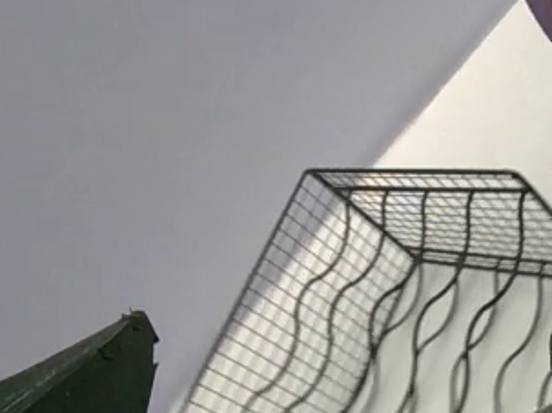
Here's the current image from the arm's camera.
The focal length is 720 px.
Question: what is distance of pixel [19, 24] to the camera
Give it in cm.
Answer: About 60.3 cm.

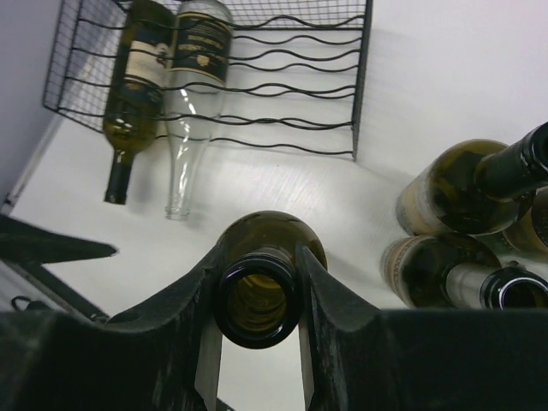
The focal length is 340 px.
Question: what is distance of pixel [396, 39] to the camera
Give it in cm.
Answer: About 46.8 cm.

